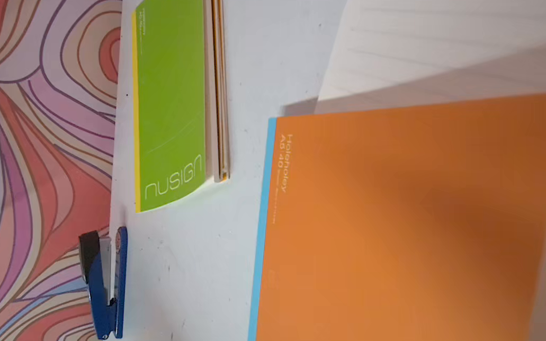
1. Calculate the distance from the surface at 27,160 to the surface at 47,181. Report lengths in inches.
1.7
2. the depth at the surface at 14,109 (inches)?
22.4
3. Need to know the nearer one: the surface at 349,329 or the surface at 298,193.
surface at 349,329
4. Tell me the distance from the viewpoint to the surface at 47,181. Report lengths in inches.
23.6
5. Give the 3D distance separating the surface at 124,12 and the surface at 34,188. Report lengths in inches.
12.3
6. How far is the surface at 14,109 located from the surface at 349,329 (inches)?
25.1
